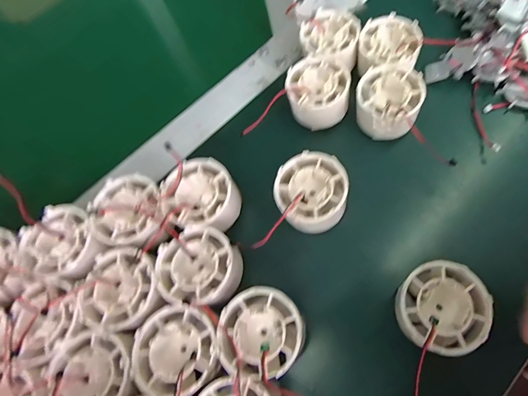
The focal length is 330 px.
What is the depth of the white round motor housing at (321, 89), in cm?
28.6
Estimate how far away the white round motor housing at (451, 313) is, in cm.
20.1
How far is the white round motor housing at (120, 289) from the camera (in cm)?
22.2
